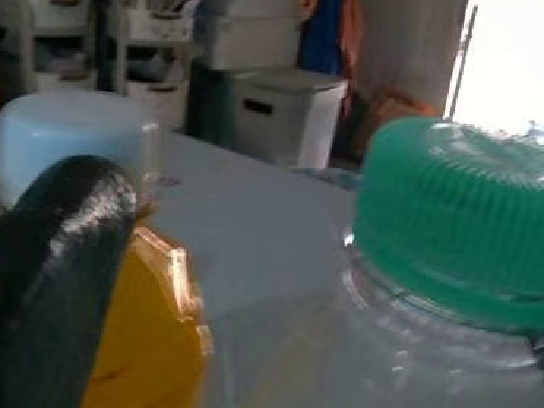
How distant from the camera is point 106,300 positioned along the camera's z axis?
0.084 meters

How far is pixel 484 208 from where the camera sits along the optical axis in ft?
0.226

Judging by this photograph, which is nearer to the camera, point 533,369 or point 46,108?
point 533,369

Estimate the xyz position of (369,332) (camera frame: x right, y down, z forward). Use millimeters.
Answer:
(14, 18, 85)

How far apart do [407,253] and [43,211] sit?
0.046 metres

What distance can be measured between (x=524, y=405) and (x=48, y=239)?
2.55 inches

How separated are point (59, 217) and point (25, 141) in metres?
0.037

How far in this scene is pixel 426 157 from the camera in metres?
0.073

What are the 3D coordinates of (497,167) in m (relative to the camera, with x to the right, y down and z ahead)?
(0.028, -0.005, 0.072)

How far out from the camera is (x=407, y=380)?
0.084 meters

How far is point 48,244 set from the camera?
0.068 m

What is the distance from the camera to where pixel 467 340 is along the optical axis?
0.077 meters

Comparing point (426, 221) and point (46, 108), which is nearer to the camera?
point (426, 221)

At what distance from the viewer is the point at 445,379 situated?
8.1cm

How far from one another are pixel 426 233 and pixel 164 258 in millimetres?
65

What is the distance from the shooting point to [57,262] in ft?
0.222

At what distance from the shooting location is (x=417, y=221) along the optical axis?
73mm

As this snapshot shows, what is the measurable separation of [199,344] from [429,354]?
59mm

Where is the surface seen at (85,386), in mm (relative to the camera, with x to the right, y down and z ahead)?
(-24, 24, 79)

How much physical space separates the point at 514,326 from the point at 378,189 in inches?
0.92
